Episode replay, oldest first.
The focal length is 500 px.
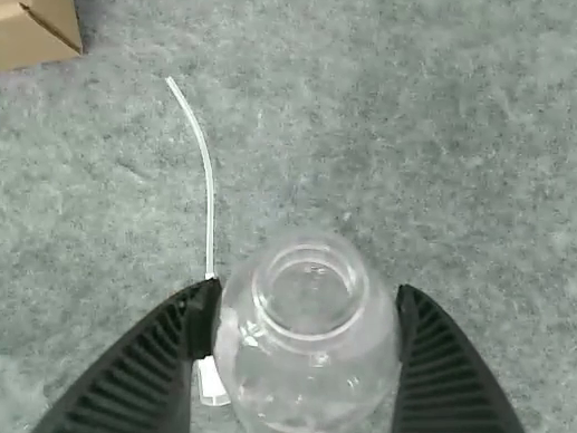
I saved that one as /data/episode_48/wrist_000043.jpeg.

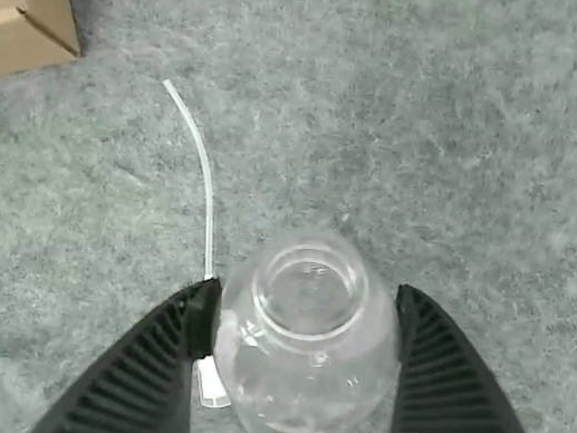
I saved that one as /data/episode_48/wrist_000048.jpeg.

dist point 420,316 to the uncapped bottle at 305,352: 2.8 centimeters
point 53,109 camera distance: 23.6 centimeters
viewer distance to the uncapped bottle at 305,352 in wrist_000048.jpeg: 11.3 centimeters
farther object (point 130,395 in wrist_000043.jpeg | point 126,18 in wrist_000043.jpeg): Point 126,18 in wrist_000043.jpeg
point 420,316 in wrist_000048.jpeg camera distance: 11.8 centimeters
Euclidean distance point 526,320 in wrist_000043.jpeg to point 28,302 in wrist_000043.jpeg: 23.5 centimeters
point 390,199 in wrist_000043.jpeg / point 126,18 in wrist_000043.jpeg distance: 14.8 centimeters
